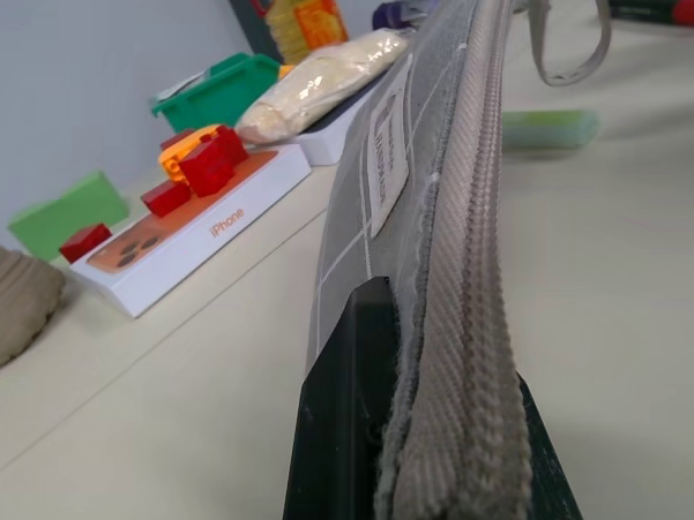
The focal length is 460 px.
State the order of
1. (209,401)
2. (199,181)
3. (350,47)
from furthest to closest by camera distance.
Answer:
1. (350,47)
2. (199,181)
3. (209,401)

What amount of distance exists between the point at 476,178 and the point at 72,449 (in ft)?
0.746

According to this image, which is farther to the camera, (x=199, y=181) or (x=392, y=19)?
(x=392, y=19)

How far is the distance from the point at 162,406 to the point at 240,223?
0.519ft

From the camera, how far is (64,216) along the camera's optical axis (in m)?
0.461

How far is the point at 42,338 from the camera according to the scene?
32.8 cm

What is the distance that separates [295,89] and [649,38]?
0.267 m

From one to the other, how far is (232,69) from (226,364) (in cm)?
39.2

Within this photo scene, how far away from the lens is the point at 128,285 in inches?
11.48

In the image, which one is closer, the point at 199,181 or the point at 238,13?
the point at 199,181

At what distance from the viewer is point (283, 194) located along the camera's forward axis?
35.9 cm

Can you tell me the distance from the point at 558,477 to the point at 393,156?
0.087m

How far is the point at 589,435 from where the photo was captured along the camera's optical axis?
4.70 inches

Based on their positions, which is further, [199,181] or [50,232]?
[50,232]

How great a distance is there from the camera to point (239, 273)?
29.0cm

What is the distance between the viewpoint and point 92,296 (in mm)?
352

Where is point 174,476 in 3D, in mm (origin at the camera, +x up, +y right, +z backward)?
(-81, -64, -171)

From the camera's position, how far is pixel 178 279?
309mm

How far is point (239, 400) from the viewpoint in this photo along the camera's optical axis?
19.1 centimetres

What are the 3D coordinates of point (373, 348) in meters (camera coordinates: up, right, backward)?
(-0.013, 0.004, -0.069)

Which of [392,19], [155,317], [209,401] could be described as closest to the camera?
[209,401]

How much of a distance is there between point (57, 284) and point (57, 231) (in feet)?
0.481

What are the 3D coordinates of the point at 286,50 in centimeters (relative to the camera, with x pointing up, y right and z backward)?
(28.3, -8.1, -60.8)
